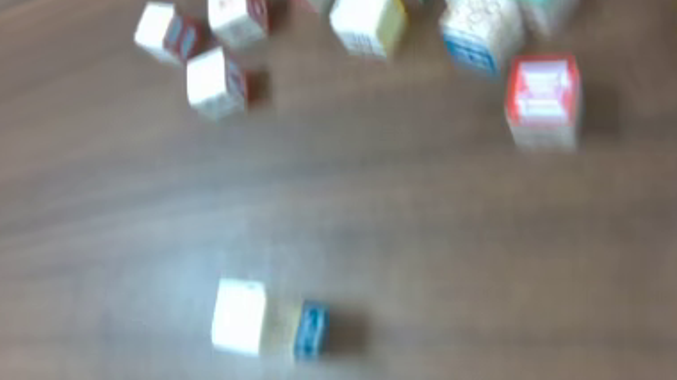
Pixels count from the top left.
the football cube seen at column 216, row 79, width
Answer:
1.6in
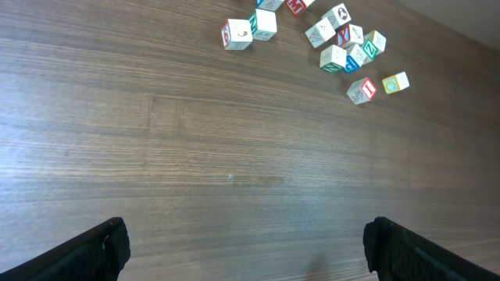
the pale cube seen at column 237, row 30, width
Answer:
1.6in
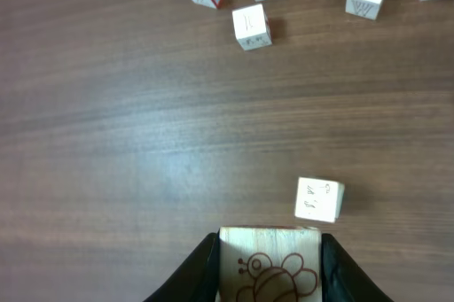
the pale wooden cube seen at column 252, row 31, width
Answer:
1.3in
